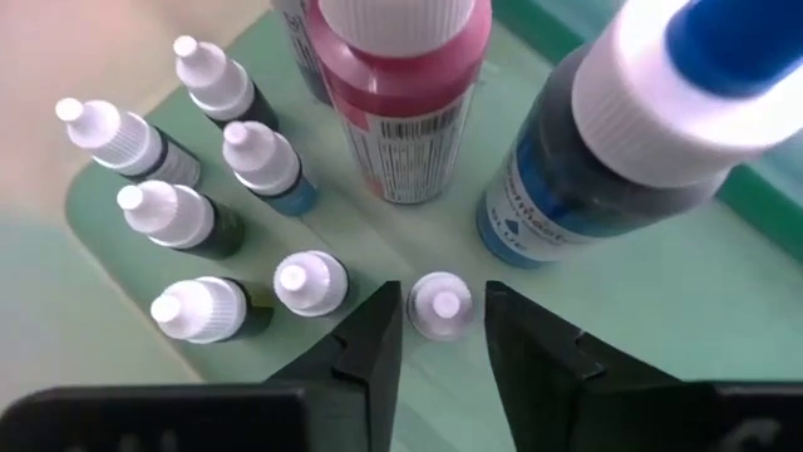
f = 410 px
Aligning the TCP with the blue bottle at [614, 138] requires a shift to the right.
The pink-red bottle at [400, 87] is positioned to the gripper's left.
